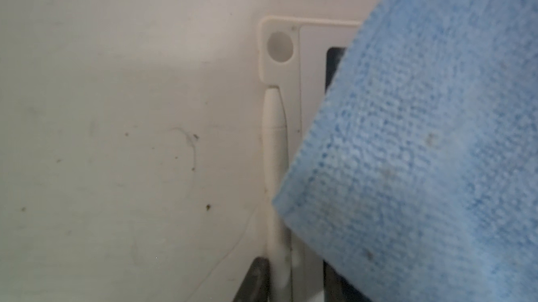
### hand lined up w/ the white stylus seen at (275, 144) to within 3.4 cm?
nope

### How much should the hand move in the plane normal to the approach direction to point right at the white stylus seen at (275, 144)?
left by 0.7 cm and up by 4.4 cm

